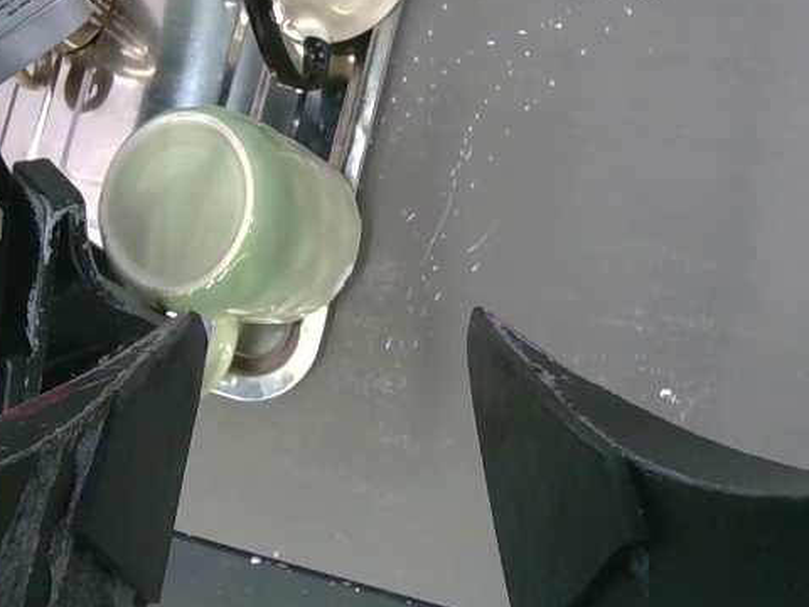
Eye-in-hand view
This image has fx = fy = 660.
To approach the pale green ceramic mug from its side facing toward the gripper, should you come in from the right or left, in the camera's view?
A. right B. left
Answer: A
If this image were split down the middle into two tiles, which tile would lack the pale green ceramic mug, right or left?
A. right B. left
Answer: A
